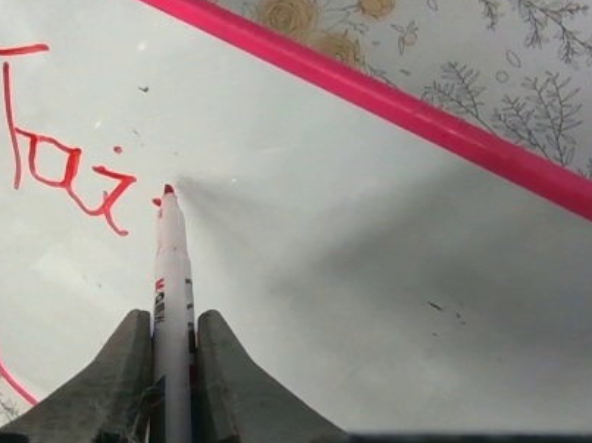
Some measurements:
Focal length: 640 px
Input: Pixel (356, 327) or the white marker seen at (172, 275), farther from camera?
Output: Pixel (356, 327)
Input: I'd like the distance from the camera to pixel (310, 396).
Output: About 224 mm
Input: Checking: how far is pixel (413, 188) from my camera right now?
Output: About 159 mm
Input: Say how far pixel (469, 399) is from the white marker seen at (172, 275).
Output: About 94 mm
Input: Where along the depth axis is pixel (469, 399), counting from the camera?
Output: About 188 mm
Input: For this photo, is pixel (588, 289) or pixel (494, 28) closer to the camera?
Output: Pixel (588, 289)
